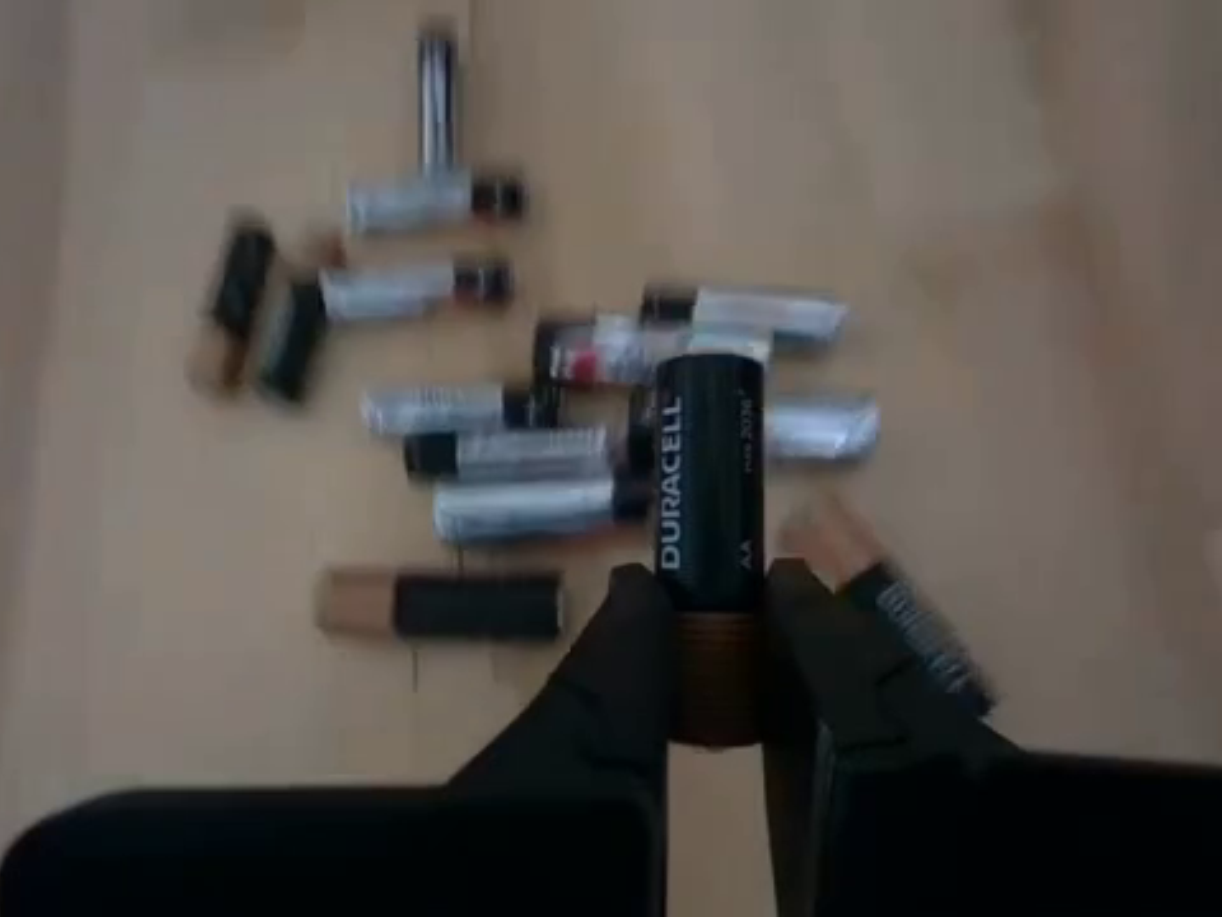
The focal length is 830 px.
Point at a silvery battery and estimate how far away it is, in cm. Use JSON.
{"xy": [372, 294], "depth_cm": 18.9}
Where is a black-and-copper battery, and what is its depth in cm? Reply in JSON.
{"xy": [378, 602], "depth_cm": 16.4}
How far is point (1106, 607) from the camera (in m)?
0.158
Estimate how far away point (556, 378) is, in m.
0.175
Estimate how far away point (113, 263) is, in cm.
20.6
